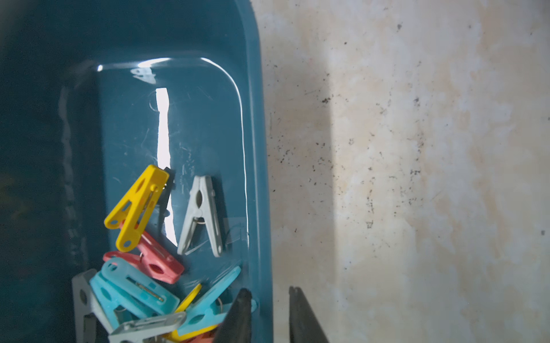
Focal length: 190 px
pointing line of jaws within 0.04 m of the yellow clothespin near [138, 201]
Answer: no
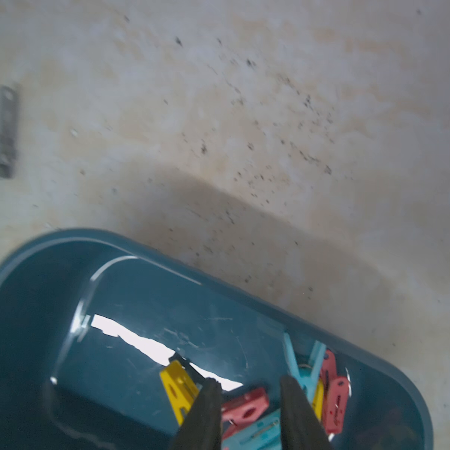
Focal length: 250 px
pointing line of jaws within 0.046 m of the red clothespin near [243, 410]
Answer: no
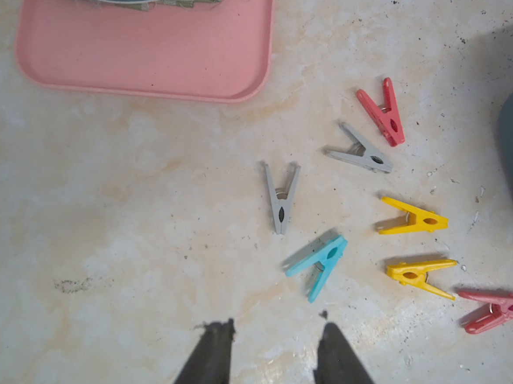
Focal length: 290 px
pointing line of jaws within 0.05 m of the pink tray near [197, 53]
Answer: no
